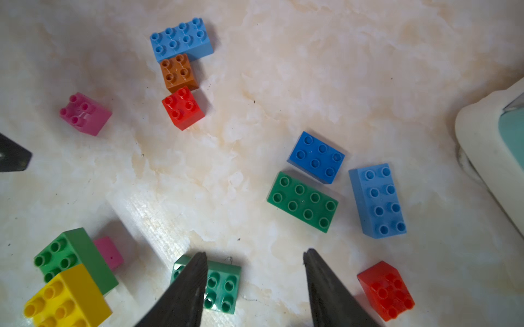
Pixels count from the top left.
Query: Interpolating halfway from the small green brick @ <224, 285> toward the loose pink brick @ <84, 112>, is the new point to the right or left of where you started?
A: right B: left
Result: B
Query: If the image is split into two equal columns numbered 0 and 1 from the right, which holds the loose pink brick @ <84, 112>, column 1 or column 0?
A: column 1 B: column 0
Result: A
